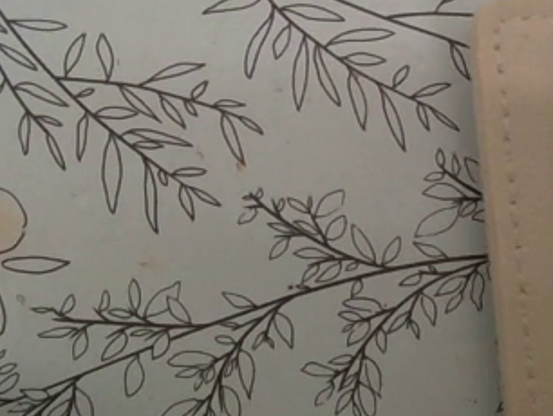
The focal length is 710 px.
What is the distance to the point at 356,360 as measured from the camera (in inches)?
4.04

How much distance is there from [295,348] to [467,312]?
0.025 m

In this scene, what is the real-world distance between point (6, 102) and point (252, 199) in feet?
0.121

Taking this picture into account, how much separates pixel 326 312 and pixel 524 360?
0.098 ft

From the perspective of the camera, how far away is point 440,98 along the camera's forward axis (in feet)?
0.336

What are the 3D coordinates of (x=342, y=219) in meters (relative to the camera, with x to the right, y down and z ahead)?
(0.010, 0.002, 0.102)

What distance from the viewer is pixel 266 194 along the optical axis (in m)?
0.102

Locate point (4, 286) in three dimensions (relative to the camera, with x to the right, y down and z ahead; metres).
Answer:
(-0.037, 0.011, 0.101)

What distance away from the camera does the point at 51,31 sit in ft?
0.328

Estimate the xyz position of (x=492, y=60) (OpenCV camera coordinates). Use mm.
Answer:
(31, -21, 100)

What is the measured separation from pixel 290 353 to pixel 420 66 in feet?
0.149

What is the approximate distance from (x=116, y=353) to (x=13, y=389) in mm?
15

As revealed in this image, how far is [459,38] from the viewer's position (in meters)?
0.102

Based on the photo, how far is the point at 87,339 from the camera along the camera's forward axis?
10.1cm

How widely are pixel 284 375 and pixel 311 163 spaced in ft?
0.099

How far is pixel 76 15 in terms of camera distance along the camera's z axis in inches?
3.93

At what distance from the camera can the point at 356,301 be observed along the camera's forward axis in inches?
4.04

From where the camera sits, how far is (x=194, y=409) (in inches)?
4.02
